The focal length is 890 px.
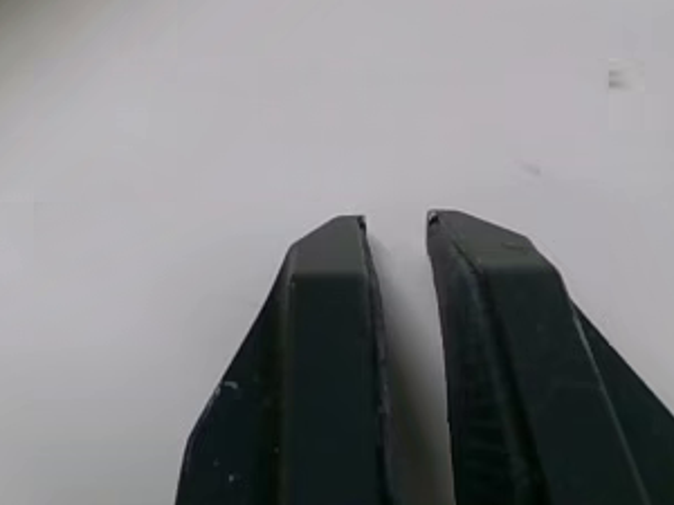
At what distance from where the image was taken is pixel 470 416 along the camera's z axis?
0.249ft

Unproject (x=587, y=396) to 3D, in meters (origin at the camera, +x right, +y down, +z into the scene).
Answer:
(0.019, 0.011, 0.068)

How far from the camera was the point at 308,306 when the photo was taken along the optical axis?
0.07 meters

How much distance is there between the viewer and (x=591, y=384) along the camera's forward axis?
6.9 cm

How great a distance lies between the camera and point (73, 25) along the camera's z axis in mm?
110

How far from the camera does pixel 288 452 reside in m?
0.06

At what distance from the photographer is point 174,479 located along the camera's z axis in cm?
9.1

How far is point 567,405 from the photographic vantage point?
0.07 meters

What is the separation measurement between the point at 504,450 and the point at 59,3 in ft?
0.26

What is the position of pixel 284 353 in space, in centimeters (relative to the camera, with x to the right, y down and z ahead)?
(-0.4, 0.8, 7.1)

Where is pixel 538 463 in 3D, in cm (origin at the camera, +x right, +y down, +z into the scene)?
(1.4, 1.5, 6.4)

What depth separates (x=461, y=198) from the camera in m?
0.11

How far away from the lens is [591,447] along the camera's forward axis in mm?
65

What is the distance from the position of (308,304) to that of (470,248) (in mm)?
18
